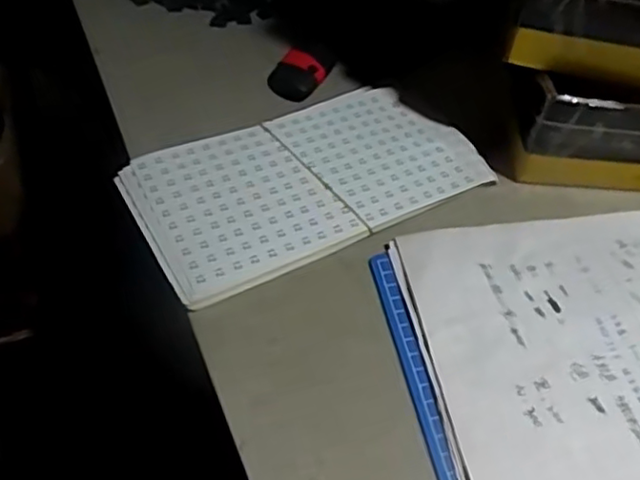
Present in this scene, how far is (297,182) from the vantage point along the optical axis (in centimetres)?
43.2

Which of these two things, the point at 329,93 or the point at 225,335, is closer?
the point at 225,335

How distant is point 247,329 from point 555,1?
26.9 cm

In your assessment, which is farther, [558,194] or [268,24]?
[268,24]

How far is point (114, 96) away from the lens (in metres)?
0.555

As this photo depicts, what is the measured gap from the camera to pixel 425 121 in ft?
1.579

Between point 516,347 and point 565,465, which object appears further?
point 516,347

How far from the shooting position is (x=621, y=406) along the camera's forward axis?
13.27 inches

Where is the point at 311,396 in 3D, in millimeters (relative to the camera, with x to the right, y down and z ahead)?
(-5, 84, 342)

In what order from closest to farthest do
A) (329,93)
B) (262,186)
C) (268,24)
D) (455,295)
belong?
(455,295), (262,186), (329,93), (268,24)

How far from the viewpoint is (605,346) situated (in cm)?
36.2

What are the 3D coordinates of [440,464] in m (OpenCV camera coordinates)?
(0.060, 0.113, 0.317)

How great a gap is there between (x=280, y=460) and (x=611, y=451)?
169 mm

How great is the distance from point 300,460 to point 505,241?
0.637 feet

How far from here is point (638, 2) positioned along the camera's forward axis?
14.75 inches

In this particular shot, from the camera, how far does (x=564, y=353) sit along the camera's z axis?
0.358 metres

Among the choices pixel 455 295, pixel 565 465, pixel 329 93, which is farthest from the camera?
pixel 329 93

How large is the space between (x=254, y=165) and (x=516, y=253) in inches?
7.25

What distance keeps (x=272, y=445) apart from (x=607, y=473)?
0.552 feet

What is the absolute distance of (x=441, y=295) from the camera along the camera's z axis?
1.251ft

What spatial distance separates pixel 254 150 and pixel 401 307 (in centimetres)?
15.5

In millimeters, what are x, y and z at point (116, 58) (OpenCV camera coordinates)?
(-172, -154, 548)

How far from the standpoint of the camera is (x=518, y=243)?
0.412 meters
